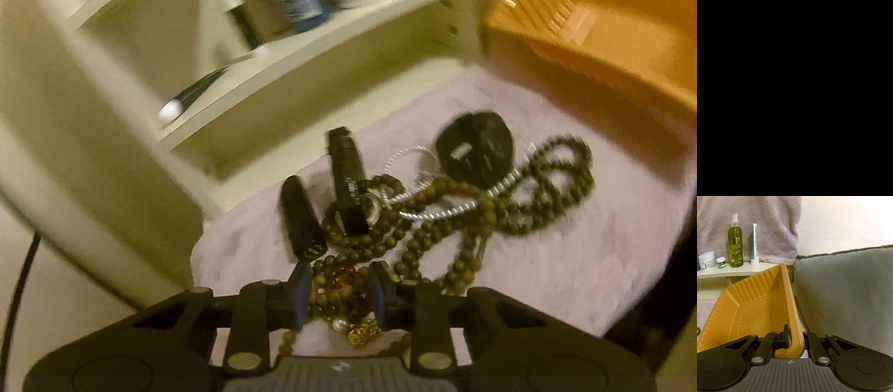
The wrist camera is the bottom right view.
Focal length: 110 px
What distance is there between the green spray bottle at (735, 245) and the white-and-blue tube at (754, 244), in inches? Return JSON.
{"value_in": 2.3}

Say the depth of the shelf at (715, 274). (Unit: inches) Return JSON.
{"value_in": 11.3}

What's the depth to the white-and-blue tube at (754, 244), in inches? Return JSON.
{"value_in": 11.9}

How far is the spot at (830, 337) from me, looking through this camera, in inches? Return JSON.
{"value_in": 3.3}

